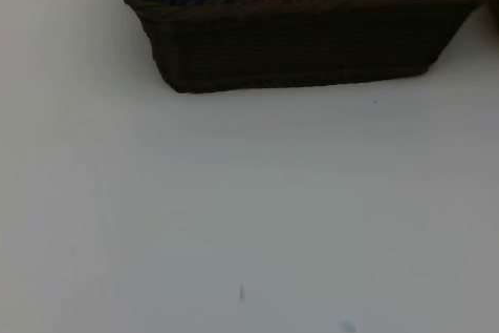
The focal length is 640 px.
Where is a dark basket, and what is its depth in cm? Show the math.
Pixel: (302, 41)
Opposite edges: (143, 27), (459, 27)
Apparent size = 459 - 143 = 316 px
Physical size ≈ 24.8 cm
Distance from the camera = focal length * physical size / apparent size = 640 * 24.8 / 316 = 50.2 cm
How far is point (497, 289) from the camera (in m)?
0.43
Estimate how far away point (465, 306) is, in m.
0.43
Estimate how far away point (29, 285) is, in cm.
42.3
